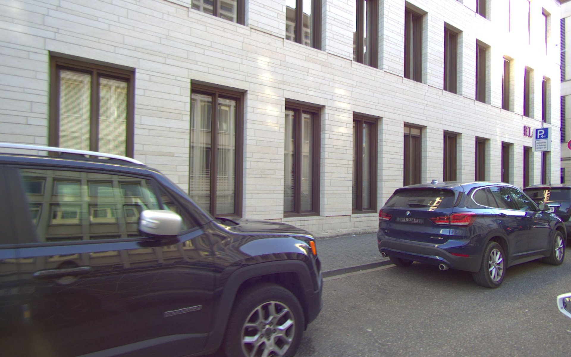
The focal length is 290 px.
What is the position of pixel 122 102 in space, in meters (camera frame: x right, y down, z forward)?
(-3.43, -1.55, 6.08)

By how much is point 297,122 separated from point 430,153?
19.2 feet

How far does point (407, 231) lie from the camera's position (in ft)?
15.6

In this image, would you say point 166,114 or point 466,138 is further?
point 466,138

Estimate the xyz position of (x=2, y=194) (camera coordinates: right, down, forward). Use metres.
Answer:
(-1.55, 0.07, 1.59)

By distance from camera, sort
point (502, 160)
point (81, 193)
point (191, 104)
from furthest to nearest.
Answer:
1. point (502, 160)
2. point (191, 104)
3. point (81, 193)

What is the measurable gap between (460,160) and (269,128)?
905 cm

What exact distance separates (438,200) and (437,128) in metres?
7.80

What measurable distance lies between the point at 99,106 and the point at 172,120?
1398 millimetres

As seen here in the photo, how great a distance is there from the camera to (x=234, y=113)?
7.27 m

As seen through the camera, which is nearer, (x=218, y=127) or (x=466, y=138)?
(x=218, y=127)

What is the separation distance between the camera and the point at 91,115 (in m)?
5.57

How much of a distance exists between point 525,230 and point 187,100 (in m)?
6.97

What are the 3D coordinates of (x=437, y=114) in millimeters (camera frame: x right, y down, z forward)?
(5754, -2453, 11248)

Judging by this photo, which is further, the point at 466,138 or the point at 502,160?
the point at 502,160

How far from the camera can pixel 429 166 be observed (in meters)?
11.0

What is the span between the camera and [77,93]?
223 inches

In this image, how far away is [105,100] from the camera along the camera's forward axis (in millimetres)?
5873

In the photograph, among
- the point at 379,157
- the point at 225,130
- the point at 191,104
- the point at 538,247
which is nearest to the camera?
the point at 538,247

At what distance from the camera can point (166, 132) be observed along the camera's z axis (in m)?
6.06

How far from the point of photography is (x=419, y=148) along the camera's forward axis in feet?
35.9

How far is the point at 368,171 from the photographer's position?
9.79 m

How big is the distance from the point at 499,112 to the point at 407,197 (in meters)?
12.6
